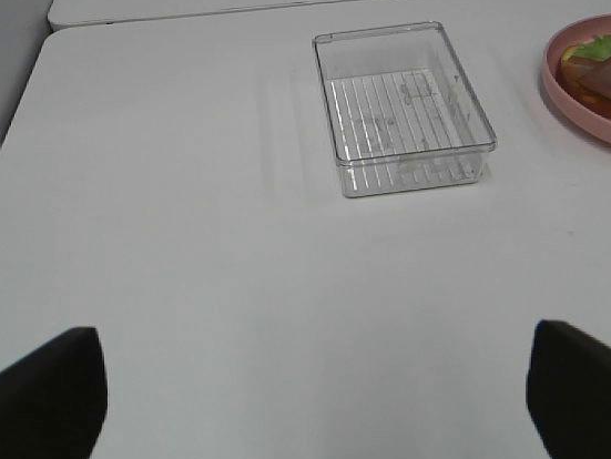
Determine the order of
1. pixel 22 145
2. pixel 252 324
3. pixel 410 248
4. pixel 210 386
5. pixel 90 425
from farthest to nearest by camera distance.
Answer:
pixel 22 145 → pixel 410 248 → pixel 252 324 → pixel 210 386 → pixel 90 425

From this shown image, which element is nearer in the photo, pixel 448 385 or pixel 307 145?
pixel 448 385

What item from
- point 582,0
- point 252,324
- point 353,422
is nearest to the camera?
point 353,422

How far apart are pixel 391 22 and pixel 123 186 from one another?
0.373 metres

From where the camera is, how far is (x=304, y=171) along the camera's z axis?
1.657 feet

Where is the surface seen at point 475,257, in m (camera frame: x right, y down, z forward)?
(0.134, 0.022, 0.431)

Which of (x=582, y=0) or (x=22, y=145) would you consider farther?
(x=582, y=0)

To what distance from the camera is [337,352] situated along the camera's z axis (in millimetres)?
388

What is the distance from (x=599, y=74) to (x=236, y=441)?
1.496 feet

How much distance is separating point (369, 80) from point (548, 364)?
0.509m

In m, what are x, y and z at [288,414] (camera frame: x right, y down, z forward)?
(-0.011, 0.121, 0.363)

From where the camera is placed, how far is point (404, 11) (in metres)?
0.668

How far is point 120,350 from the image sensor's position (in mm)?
401

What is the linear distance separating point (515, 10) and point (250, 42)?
0.320 m

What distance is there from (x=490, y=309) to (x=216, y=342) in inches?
7.92

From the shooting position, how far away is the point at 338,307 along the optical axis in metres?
0.411

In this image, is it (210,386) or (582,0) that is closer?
(210,386)

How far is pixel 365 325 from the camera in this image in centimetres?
40.0

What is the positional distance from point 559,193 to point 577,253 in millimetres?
64

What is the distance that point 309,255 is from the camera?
0.443m

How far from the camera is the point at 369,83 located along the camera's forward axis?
1.907 feet

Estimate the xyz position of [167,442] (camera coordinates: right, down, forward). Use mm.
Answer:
(-88, 136, 357)

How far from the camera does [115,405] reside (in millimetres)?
375
